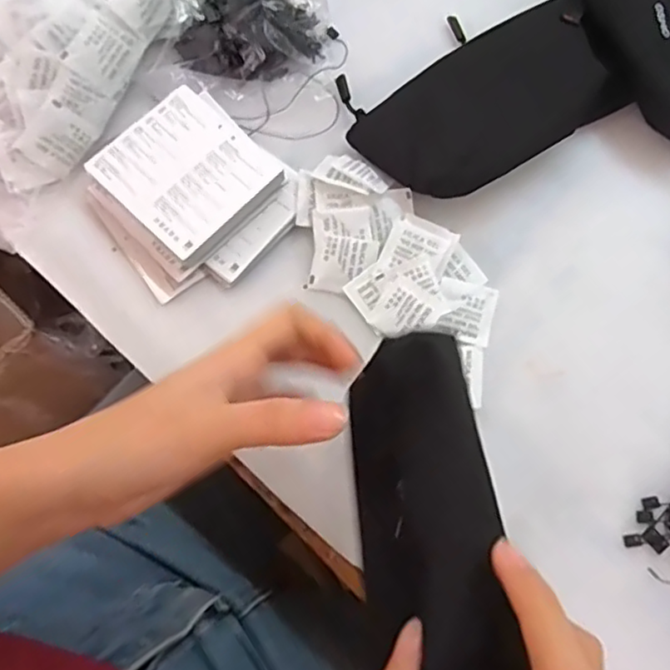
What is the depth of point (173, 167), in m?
0.421
